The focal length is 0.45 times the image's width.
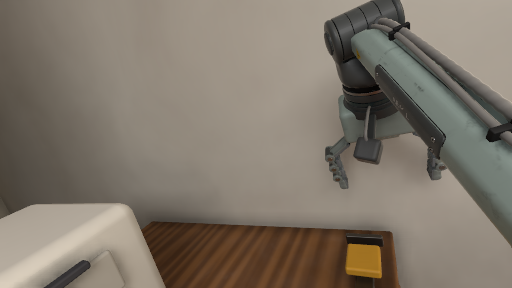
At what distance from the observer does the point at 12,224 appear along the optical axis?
15.40 inches

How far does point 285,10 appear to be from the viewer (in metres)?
0.41

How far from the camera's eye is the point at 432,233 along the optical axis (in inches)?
16.98

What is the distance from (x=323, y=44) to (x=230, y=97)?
0.692 ft

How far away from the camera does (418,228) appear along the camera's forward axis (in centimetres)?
43.9

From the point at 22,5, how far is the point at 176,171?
2.174 feet

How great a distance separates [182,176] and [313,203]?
35.5cm

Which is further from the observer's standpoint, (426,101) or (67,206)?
(67,206)

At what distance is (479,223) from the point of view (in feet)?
1.30

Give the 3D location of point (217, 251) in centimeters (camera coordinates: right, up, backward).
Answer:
(-8.7, -24.4, -54.2)

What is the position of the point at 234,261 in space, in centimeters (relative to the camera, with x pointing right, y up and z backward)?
(-4.5, -24.3, -49.6)

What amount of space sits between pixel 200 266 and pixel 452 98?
522 millimetres

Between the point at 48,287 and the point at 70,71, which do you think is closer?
the point at 48,287

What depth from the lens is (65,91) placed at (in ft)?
2.44

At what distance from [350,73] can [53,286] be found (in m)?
0.39

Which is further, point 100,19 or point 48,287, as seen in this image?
point 100,19

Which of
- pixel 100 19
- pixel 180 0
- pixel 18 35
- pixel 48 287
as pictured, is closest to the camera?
pixel 48 287

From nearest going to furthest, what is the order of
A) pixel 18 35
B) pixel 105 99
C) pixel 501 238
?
pixel 501 238, pixel 105 99, pixel 18 35

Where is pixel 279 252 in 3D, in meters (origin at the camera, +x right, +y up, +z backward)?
(0.048, -0.221, -0.486)

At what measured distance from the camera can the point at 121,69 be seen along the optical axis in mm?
615

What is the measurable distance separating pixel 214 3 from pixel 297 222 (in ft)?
1.60

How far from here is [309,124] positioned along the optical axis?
0.46 metres

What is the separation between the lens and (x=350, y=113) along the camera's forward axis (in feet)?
0.96
